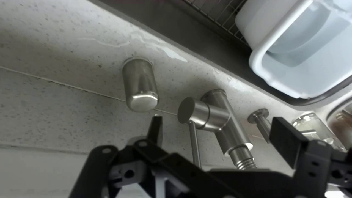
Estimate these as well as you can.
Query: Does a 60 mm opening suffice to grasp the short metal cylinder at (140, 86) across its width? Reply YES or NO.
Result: YES.
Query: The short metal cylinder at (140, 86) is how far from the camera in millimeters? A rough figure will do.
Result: 251
